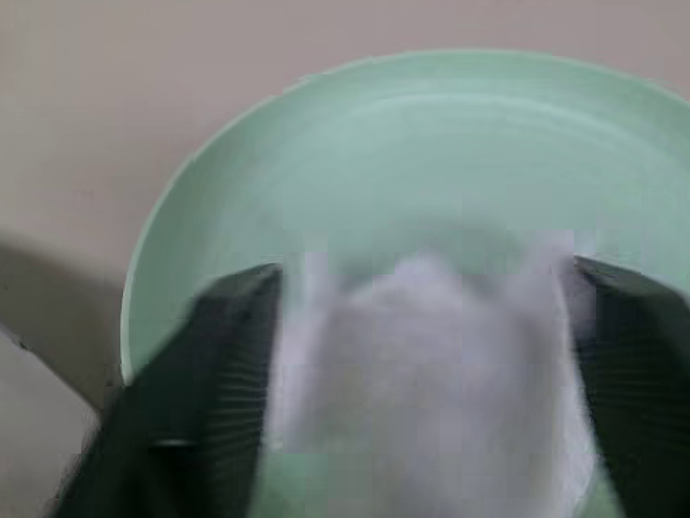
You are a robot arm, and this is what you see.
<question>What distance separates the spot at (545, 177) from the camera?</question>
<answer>0.19 meters</answer>
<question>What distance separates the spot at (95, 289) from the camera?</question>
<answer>0.18 meters</answer>
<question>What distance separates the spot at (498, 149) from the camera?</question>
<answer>0.20 meters</answer>
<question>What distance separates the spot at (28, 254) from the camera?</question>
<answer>0.19 meters</answer>
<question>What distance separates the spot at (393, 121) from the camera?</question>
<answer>0.20 meters</answer>
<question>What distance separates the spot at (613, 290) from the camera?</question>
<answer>0.08 meters</answer>
